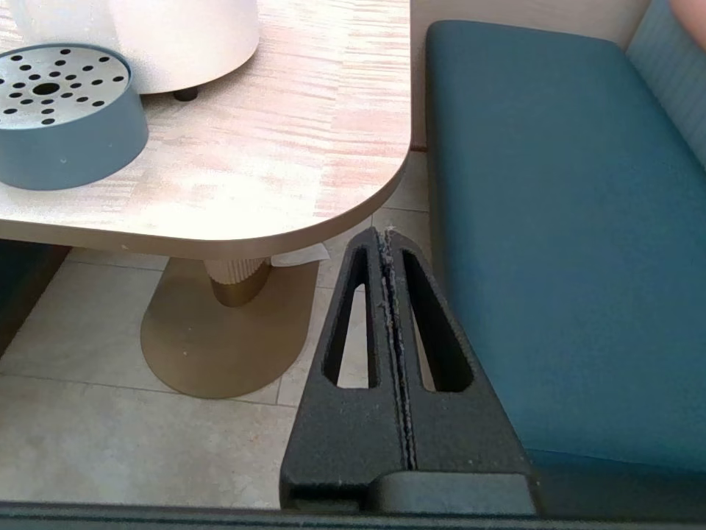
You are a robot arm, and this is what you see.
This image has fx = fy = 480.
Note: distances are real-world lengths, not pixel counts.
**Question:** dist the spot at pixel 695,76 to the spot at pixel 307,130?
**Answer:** The segment joining the spot at pixel 695,76 and the spot at pixel 307,130 has a length of 977 millimeters.

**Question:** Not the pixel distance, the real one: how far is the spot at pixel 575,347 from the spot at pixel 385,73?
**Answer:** Between the spot at pixel 575,347 and the spot at pixel 385,73, the distance is 410 millimeters.

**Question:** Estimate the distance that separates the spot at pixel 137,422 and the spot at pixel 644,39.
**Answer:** From the spot at pixel 137,422 to the spot at pixel 644,39 it is 1450 millimeters.

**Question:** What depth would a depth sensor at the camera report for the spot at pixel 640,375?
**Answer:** The distance between the lens and the spot at pixel 640,375 is 588 millimeters.

